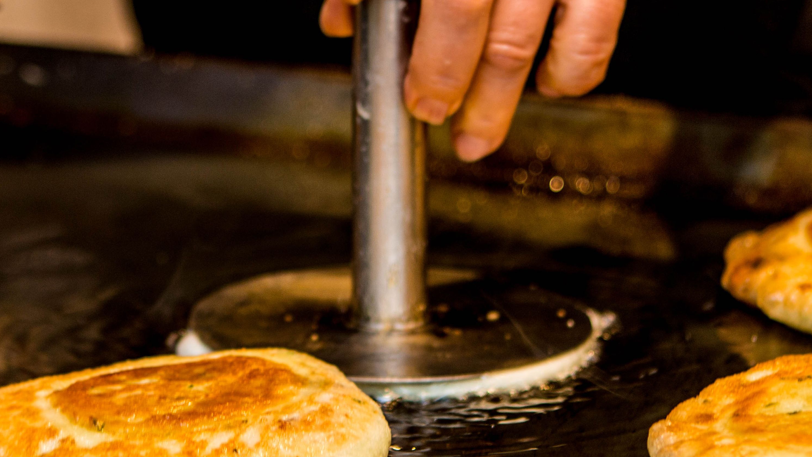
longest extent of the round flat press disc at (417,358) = 0.113 m.
